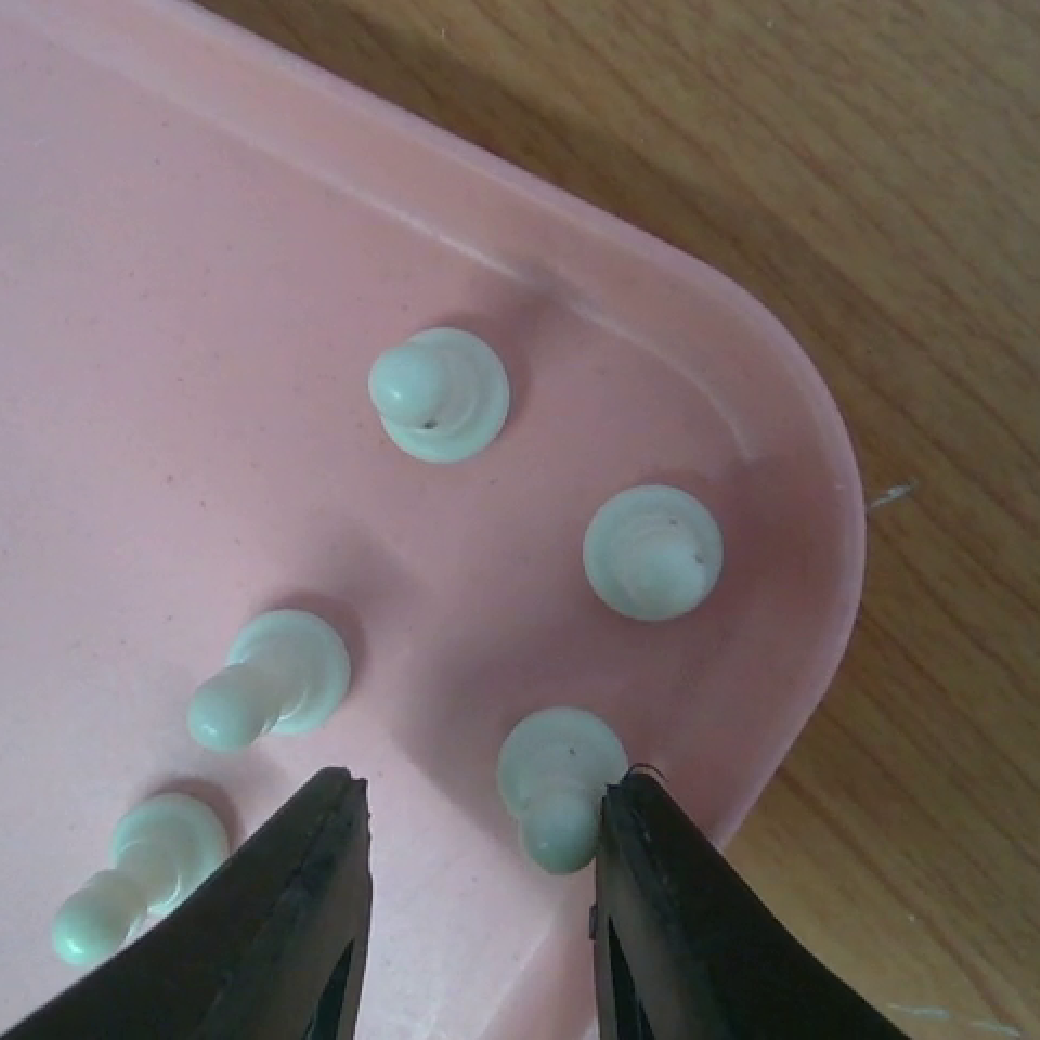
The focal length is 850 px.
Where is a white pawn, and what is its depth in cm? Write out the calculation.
Pixel: (170, 839)
Edges: (55, 950), (207, 808)
Size in pixels = √((207 − 55)² + (950 − 808)²) = 208 px
True size ≈ 2.5 cm
Distance = focal length × true size / size in pixels = 850 × 2.5 / 208 = 10.2 cm
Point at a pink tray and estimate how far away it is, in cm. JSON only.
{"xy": [113, 250], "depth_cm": 11.1}
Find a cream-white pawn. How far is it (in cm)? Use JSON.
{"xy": [287, 677], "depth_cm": 10.2}
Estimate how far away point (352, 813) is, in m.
0.08
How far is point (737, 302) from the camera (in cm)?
8.8
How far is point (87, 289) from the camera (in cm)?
11.2
